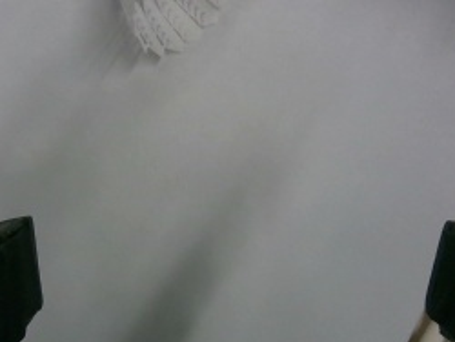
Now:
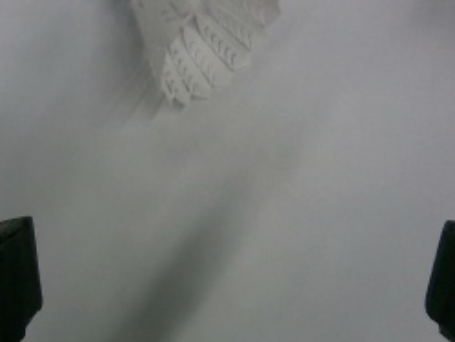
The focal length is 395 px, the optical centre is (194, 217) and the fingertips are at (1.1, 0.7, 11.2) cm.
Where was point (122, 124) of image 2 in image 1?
[102, 75]
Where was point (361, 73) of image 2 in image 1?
[321, 29]
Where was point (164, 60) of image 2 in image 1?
[138, 14]
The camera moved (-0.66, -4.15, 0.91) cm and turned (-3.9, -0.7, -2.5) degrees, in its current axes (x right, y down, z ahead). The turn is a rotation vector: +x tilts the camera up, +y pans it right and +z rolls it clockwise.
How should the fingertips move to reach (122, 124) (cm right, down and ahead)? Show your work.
In image 1: (102, 75)
Lens distortion: small
With the camera's turn undone = (102, 75) rotated by (3.9, 0.7, 2.5) degrees = (112, 40)
Shift in y = 40 - 124 = -84 px
Pixels from centre = 40 - 217 = -177 px
Depth = (focal length × move down - pixels from centre × move ahead) / shift = (395 × (-4.15) - (-177) × 0.91) / (-84) = (-1639.25 - (-161.07)) / (-84) = -1478.18 / (-84) = 17.6 cm
Right of the camera = (x - centre x) × depth / focal length = (122 - 194) × 17.6 / 395 = -3.2 cm
Down from the camera = (y - centre y) × depth / focal length = (124 - 217) × 17.6 / 395 = -4.1 cm
From the fingertips = (right, down, depth) - fingertips = (-3.2, -4.1, 17.6) - (1.1, 0.7, 11.2) = (-4.3, -4.8, 6.4) cm
Between the fingers? no
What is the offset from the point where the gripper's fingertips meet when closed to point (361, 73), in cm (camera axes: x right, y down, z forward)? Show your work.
In image 1: (321, 29)
Lens distortion: small
With the camera's turn undone = (321, 29) rotated by (3.9, 0.7, 2.5) degrees = (340, 0)
Shift in y = 0 - 73 = -73 px
Pixels from centre = 0 - 217 = -217 px
Depth = (focal length × move down - pixels from centre × move ahead) / shift = (395 × (-4.15) - (-217) × 0.91) / (-73) = (-1639.25 - (-197.47)) / (-73) = -1441.78 / (-73) = 19.8 cm
Right of the camera = (x - centre x) × depth / focal length = (361 - 194) × 19.8 / 395 = 8.4 cm
Down from the camera = (y - centre y) × depth / focal length = (73 - 217) × 19.8 / 395 = -7.2 cm
From the fingertips = (right, down, depth) - fingertips = (8.4, -7.2, 19.8) - (1.1, 0.7, 11.2) = (7.3, -7.9, 8.6) cm
Between the fingers? no
